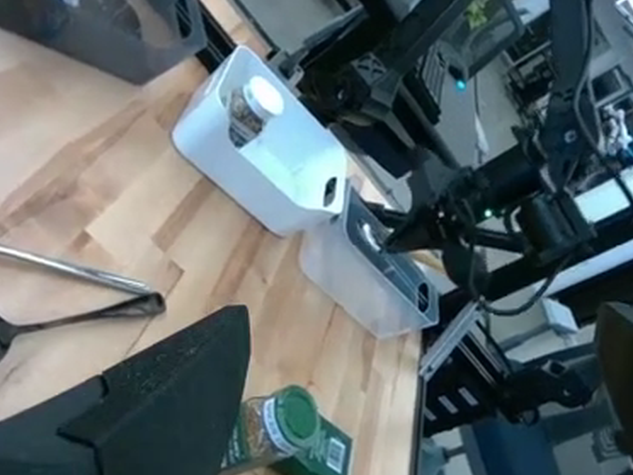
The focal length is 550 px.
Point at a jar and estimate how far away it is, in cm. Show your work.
Pixel: (278, 426)
Edges: (255, 399), (274, 462)
Size in pixels = √((274 - 255)² + (462 - 399)²) = 66 px
Actual size ≈ 4.6 cm
Distance from the camera = focal length · actual size / size in pixels = 550 · 4.6 / 66 = 38.3 cm
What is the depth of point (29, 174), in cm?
42.1
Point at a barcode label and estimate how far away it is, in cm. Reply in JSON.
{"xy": [334, 453], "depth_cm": 51.5}
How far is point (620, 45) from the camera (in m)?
4.693
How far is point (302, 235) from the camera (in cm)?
69.6
